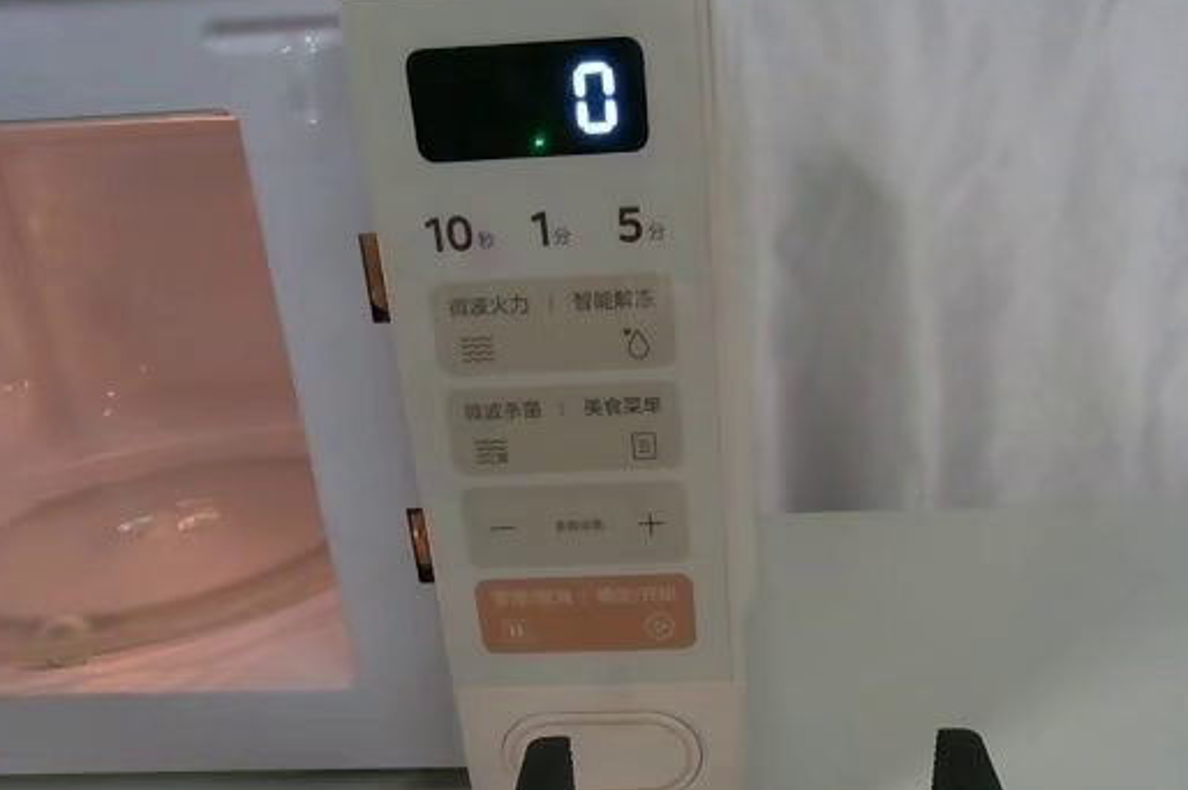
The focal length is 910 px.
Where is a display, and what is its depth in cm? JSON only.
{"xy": [551, 95], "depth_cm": 19.9}
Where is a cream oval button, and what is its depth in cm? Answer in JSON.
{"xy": [627, 751], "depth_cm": 26.1}
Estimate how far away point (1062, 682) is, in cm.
35.3
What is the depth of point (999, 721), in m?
0.332
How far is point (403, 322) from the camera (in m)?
0.218
